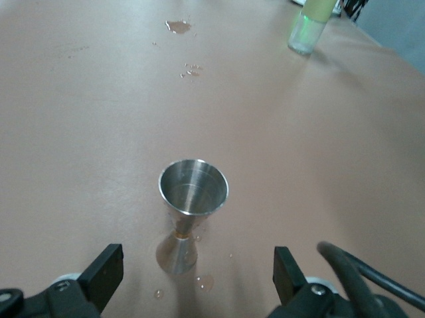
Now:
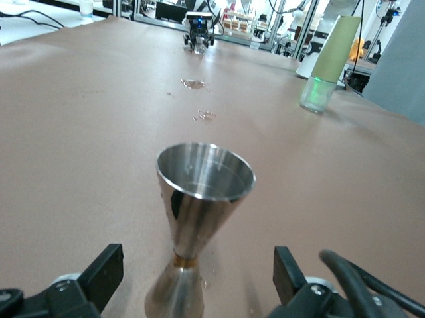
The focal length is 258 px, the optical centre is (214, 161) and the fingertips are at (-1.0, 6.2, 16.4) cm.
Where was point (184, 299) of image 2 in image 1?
[183, 254]
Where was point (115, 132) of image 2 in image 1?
[108, 101]
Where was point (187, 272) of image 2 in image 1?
[184, 240]
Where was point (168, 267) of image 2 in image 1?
[170, 236]
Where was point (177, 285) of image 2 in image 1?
[178, 247]
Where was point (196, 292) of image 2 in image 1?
[192, 249]
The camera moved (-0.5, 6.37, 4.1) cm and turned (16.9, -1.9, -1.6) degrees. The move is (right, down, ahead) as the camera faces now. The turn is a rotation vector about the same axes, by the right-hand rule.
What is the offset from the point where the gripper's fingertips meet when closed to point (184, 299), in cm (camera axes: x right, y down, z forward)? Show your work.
In image 1: (183, 254)
Lens distortion: small
Without the rotation = (183, 254) rotated by (-16.9, 1.9, 1.6) degrees = (183, 352)
Disparity in y = 352 - 299 = 53 px
Pixels from centre = 352 - 161 = 191 px
Depth = (focal length × move down - pixels from centre × move ahead) / disparity = (258 × 6.37 - 191 × 4.1) / 53 = (1643.46 - 783.1) / 53 = 860.36 / 53 = 16.2 cm
Right of the camera = (x - centre x) × depth / focal length = (184 - 214) × 16.2 / 258 = -1.9 cm
Down from the camera = (y - centre y) × depth / focal length = (299 - 161) × 16.2 / 258 = 8.7 cm
Offset = (right, down, depth) - fingertips = (-1.9, 8.7, 16.2) - (-1.0, 6.2, 16.4) = (-0.9, 2.5, -0.2) cm
Between the fingers? no
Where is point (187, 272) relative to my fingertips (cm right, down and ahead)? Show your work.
In image 1: (184, 240)
Lens distortion: small
Without the rotation = (184, 240) rotated by (-16.9, 1.9, 1.6) degrees = (185, 333)
Disparity in y = 333 - 272 = 61 px
Pixels from centre = 333 - 161 = 172 px
Depth = (focal length × move down - pixels from centre × move ahead) / disparity = (258 × 6.37 - 172 × 4.1) / 61 = (1643.46 - 705.2) / 61 = 938.26 / 61 = 15.4 cm
Right of the camera = (x - centre x) × depth / focal length = (187 - 214) × 15.4 / 258 = -1.6 cm
Down from the camera = (y - centre y) × depth / focal length = (272 - 161) × 15.4 / 258 = 6.6 cm
Offset = (right, down, depth) - fingertips = (-1.6, 6.6, 15.4) - (-1.0, 6.2, 16.4) = (-0.6, 0.4, -1.0) cm
Between the fingers? yes
